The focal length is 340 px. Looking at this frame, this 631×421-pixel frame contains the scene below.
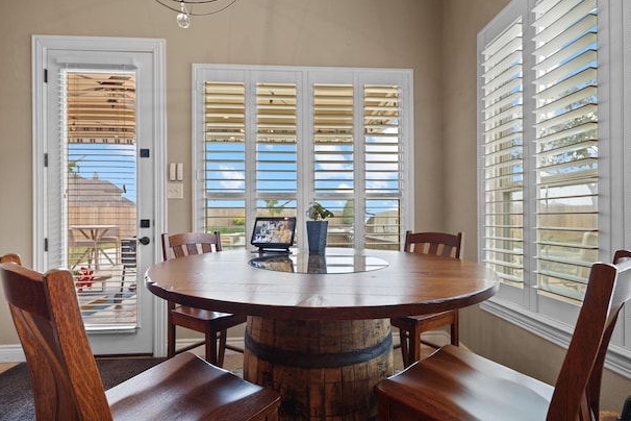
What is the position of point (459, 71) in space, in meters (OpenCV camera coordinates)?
(1.13, -1.09, 2.70)

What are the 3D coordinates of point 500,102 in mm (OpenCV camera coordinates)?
(1150, -672, 2148)

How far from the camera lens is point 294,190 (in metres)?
2.80

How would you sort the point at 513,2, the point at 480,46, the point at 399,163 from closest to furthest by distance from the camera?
the point at 513,2
the point at 480,46
the point at 399,163

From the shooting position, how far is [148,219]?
2677 millimetres

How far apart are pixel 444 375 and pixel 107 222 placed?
2593 mm

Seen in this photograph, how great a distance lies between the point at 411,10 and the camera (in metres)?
2.92

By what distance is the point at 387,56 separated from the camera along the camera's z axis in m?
2.90

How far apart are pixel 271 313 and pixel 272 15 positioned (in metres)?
2.70

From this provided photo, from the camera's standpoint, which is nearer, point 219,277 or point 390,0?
point 219,277

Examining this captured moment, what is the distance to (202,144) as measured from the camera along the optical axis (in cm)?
274

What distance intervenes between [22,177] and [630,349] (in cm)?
376

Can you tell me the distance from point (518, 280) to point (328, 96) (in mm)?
1908

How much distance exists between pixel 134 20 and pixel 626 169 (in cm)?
326

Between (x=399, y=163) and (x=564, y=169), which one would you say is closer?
(x=564, y=169)

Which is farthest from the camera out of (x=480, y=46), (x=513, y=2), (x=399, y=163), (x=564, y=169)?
(x=399, y=163)

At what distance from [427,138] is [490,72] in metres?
0.75

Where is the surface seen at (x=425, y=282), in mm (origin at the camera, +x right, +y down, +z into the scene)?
(358, 236, 1121)

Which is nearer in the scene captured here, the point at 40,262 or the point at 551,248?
the point at 551,248

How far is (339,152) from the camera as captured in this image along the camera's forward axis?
284 cm

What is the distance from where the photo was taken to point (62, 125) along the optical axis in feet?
8.59

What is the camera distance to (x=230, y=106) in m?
2.75

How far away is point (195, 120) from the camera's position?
2728mm
